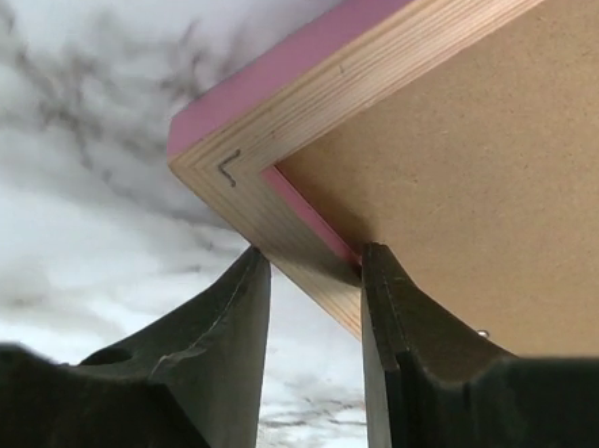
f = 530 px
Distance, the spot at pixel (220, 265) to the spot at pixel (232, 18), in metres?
0.079 metres
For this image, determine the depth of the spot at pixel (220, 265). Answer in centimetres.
16.9 centimetres
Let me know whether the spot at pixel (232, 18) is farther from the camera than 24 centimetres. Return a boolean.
false
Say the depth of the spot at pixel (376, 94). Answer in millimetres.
112 millimetres
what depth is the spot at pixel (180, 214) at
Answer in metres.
0.154 metres
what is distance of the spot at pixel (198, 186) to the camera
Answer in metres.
0.125 metres
